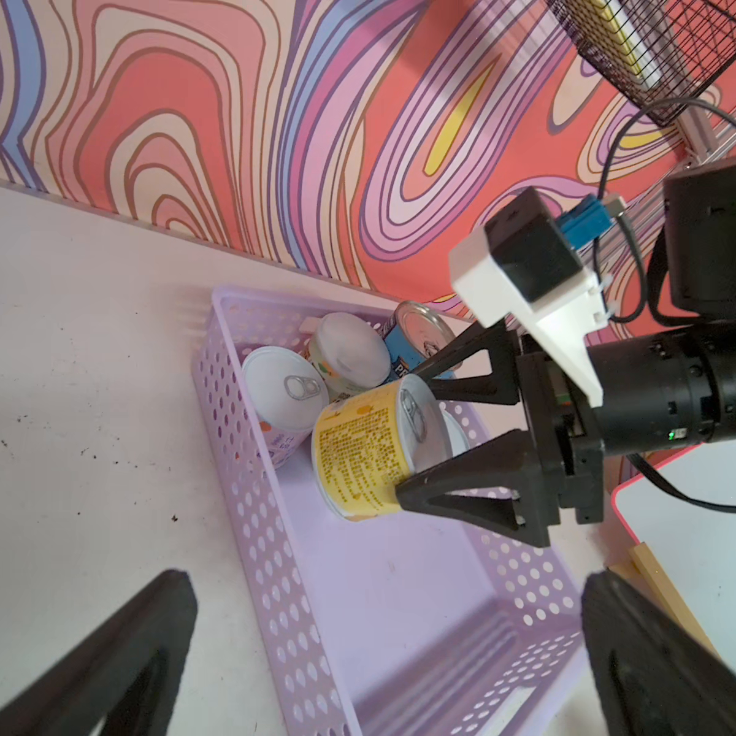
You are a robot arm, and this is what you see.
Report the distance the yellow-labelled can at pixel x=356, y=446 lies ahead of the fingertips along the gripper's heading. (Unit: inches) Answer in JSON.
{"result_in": 5.2}
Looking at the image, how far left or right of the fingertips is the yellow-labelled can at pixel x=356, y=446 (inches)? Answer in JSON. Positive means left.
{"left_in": 0.7}
